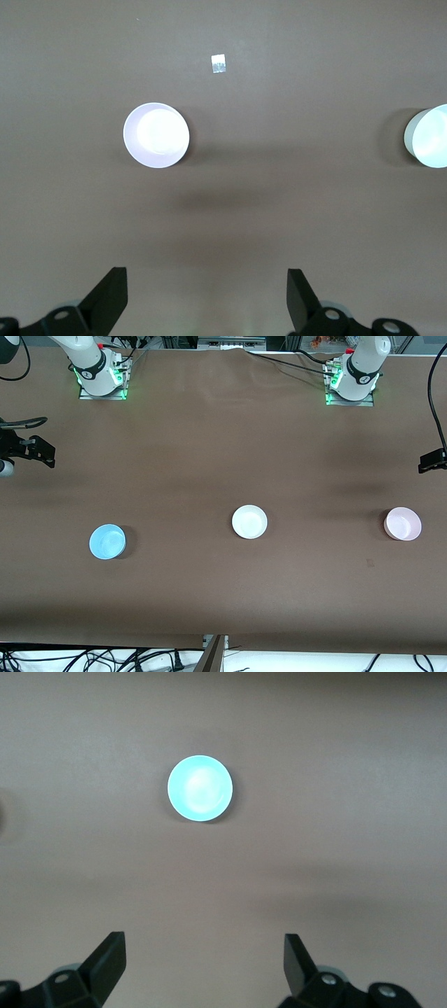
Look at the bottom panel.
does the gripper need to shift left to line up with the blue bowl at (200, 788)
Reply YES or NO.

YES

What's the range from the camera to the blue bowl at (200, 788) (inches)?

about 20.9 inches

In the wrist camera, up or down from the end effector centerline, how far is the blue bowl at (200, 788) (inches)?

4.7 inches up

